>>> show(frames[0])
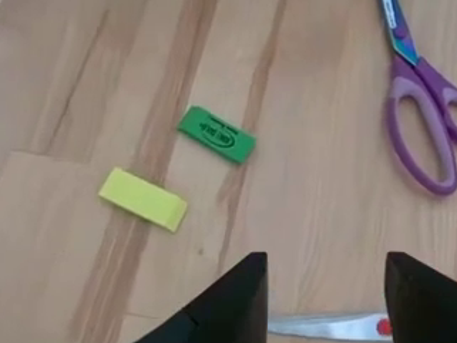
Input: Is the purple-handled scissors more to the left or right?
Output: right
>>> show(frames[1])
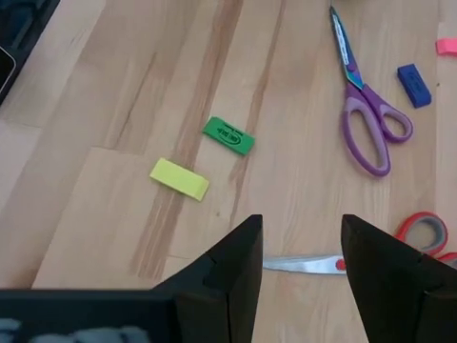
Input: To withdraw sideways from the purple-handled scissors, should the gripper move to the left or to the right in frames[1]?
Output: left
